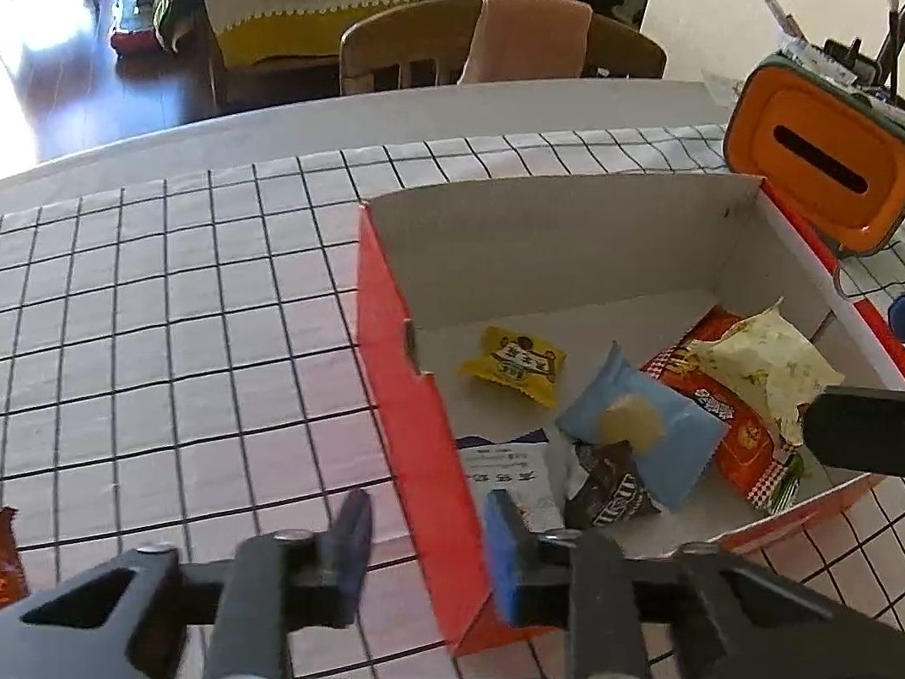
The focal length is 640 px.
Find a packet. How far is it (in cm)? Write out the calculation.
Pixel: (517, 361)
Endpoints: (507, 385), (526, 335)
Apparent size = sqrt((526 - 507)^2 + (385 - 335)^2) = 53 px
Actual size ≈ 3.2 cm
Distance = focal length * actual size / apparent size = 640 * 3.2 / 53 = 38.6 cm
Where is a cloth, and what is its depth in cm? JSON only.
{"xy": [526, 37], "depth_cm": 75.1}
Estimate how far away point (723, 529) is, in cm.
32.9
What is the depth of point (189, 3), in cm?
157.3
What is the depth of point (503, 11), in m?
0.727
